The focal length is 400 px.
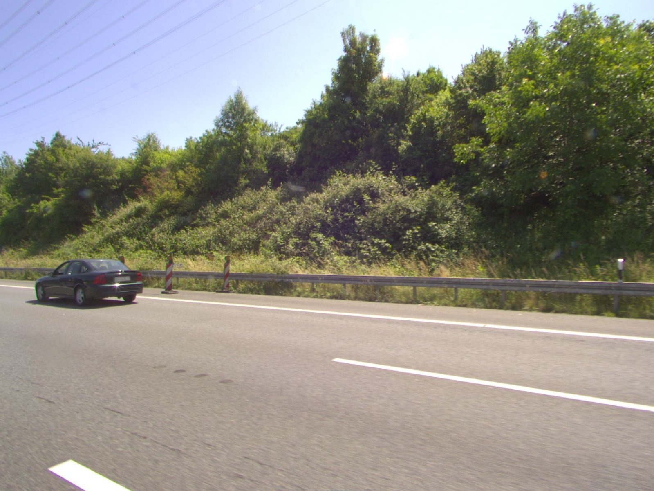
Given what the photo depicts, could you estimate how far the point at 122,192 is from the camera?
40767mm

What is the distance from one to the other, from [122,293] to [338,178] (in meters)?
12.8

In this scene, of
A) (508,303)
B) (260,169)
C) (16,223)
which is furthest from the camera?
(16,223)

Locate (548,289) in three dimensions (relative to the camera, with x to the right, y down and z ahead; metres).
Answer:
(5.99, 1.14, 10.73)

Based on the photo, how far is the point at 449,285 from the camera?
1217 centimetres

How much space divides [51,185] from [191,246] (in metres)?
28.7

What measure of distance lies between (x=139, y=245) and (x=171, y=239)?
123 inches

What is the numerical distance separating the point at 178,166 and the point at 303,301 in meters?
24.0

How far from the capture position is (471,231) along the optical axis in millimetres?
15873

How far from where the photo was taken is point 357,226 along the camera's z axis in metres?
18.7

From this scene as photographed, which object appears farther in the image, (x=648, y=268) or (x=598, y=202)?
(x=598, y=202)

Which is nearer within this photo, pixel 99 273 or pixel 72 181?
pixel 99 273

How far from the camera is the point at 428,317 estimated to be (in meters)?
9.76

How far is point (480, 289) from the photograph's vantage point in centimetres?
1163

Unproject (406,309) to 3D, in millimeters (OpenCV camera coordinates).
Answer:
(2235, 1717, 11123)

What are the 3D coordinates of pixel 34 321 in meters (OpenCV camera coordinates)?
(-6.75, 1.69, 9.38)

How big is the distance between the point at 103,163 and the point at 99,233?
8.43m

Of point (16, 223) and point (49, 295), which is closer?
point (49, 295)

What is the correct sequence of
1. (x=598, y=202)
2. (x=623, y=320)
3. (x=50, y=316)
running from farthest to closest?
(x=598, y=202)
(x=50, y=316)
(x=623, y=320)

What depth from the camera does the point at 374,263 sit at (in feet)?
53.9

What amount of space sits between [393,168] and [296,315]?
1413cm

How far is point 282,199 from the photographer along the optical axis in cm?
2438

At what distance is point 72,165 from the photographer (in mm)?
37592
